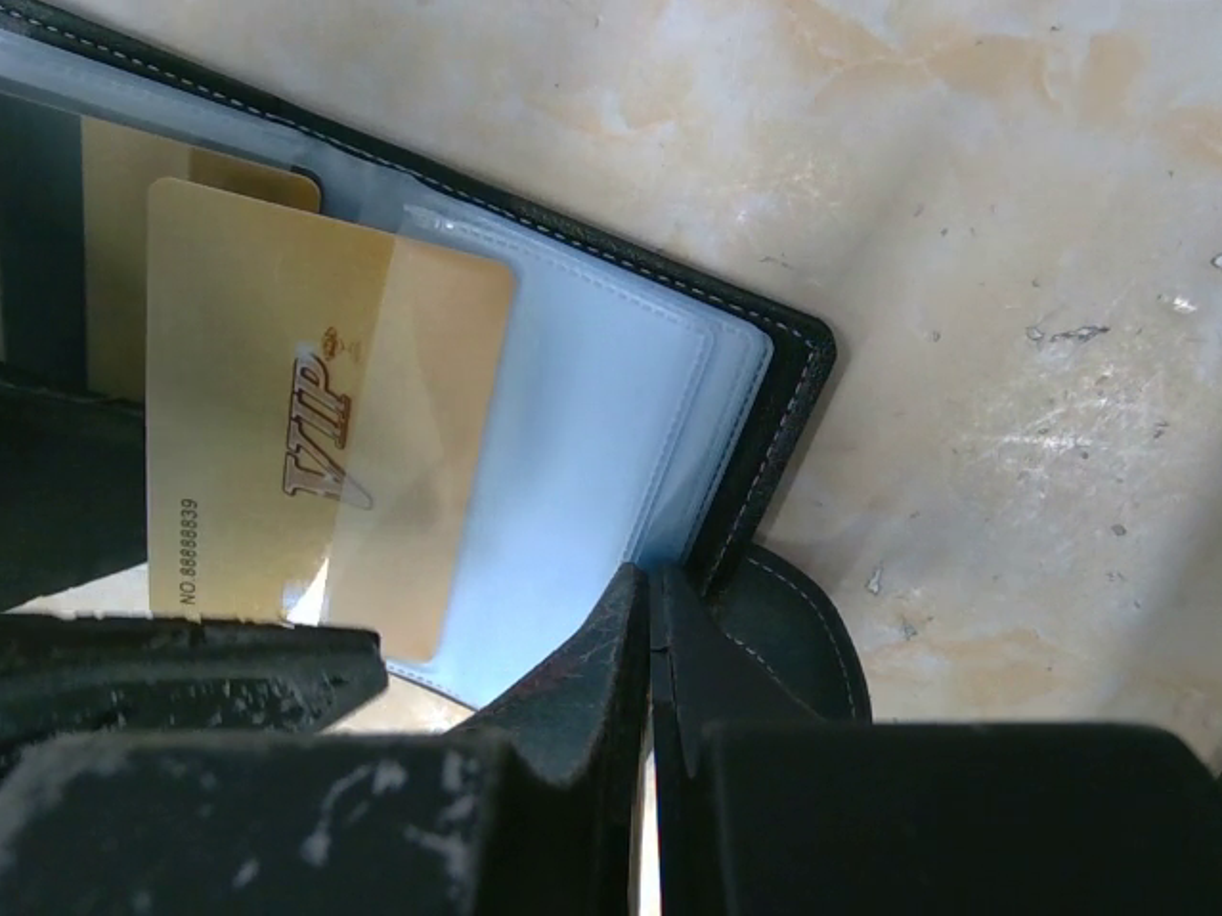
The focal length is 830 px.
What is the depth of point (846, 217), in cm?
12.6
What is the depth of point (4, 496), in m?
0.133
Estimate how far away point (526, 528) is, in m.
0.150
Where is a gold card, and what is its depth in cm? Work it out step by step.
Position in the image: (324, 322)
Opposite edges: (148, 392), (477, 462)
Apparent size = √((477 - 148)² + (462 - 392)²) = 336 px
Actual size ≈ 5.5 cm
Distance from the camera = focal length · actual size / apparent size = 830 · 5.5 / 336 = 13.6 cm
